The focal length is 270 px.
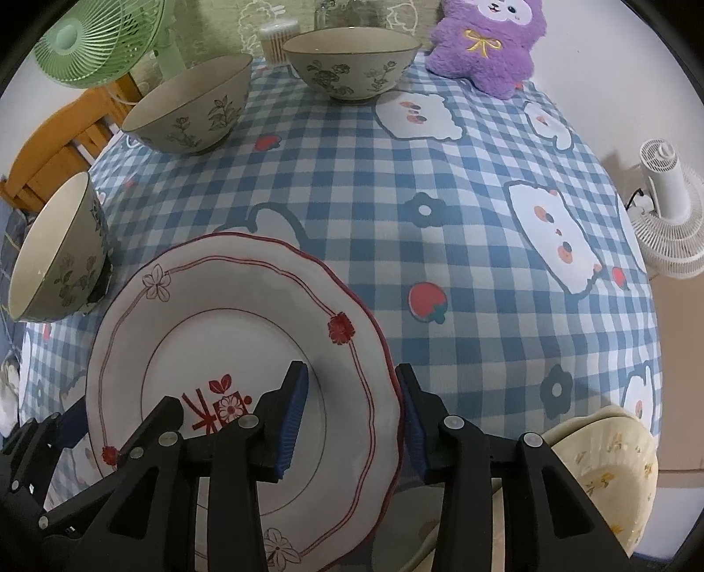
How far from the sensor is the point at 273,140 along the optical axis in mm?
195

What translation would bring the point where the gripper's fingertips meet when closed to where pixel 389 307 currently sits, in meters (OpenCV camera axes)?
(0.020, -0.034, 0.014)

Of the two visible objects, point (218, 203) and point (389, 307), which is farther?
point (218, 203)

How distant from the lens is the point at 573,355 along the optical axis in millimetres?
128

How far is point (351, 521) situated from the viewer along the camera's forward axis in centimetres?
7.7

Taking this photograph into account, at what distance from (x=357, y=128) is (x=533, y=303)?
0.192 m

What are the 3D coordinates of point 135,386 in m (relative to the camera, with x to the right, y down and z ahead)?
(-0.126, 0.049, 0.117)

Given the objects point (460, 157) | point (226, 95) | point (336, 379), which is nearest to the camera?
point (336, 379)

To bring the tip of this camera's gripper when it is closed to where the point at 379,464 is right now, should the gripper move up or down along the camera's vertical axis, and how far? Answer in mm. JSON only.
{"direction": "down", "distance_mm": 23}

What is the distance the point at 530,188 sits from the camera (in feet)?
0.569

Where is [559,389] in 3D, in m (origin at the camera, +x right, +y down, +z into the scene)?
(0.127, 0.052, 0.122)

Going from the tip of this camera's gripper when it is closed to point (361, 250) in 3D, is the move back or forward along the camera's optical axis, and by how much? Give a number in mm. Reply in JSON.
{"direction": "forward", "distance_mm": 26}

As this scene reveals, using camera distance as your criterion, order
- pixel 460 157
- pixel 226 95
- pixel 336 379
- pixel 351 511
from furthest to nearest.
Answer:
1. pixel 460 157
2. pixel 226 95
3. pixel 336 379
4. pixel 351 511

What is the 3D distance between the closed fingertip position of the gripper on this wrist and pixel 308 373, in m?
0.022

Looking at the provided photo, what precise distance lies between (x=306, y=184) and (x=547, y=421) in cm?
21.9

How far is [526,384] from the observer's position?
12.5cm

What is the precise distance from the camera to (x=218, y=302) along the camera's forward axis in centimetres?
13.4

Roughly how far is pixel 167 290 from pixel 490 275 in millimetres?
188

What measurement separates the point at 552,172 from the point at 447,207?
14.4 cm

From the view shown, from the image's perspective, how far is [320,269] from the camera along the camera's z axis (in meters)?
0.116

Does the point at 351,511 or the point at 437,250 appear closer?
the point at 351,511

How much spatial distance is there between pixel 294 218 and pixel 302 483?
0.150 m

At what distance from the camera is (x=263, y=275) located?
0.405 ft

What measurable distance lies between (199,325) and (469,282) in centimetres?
15.5

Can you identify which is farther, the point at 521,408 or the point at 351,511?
the point at 521,408

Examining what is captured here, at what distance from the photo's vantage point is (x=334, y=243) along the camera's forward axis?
0.157 m

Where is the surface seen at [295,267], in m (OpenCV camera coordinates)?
(-0.024, -0.016, 0.119)
